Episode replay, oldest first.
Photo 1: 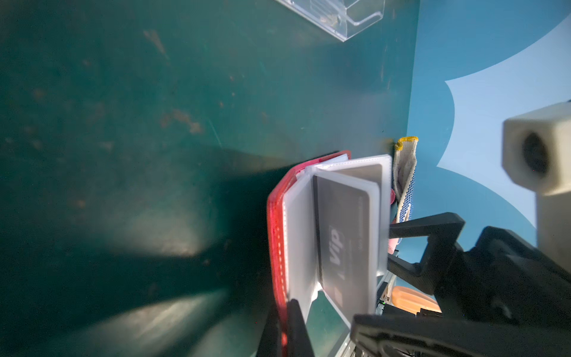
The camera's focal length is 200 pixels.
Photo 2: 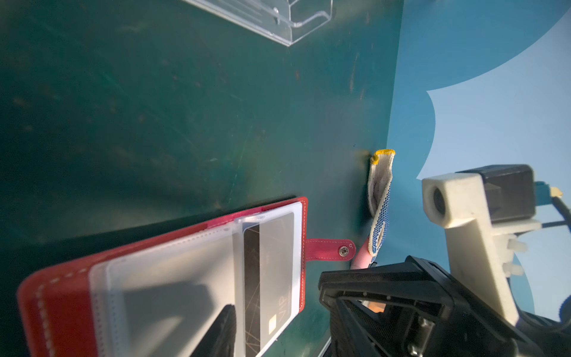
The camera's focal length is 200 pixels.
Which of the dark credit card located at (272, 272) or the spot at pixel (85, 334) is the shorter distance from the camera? The spot at pixel (85, 334).
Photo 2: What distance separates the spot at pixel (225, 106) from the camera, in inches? 4.0 in.
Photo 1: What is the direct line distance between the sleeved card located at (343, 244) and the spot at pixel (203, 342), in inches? 3.2 in.
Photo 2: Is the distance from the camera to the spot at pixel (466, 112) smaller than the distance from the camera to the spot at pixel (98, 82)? Nope.
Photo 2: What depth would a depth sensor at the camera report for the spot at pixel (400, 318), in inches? 5.7 in.
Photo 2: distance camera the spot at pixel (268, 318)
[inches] 5.6 in.
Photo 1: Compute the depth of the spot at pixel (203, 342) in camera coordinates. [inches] 3.5 in.
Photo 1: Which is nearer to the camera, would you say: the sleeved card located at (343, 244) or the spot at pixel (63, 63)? The spot at pixel (63, 63).
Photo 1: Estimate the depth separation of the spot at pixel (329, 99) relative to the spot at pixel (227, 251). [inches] 2.6 in.
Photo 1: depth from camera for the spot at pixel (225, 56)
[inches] 3.2 in.
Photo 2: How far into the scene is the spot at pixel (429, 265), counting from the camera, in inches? 6.5 in.
